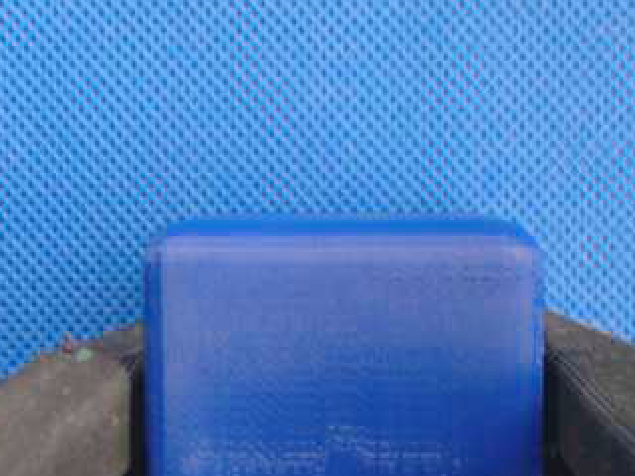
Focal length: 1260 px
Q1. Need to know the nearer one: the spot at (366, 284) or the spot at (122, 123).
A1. the spot at (366, 284)

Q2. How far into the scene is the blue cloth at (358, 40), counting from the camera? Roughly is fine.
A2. approximately 165 mm

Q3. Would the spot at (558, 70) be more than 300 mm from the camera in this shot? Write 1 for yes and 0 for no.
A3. 0

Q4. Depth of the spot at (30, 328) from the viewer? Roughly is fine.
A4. approximately 167 mm

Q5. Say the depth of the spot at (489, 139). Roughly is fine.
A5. approximately 165 mm

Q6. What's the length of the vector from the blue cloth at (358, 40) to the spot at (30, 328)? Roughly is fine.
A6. approximately 57 mm

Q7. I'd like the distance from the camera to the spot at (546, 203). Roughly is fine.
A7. approximately 165 mm

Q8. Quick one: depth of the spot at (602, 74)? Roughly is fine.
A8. approximately 164 mm

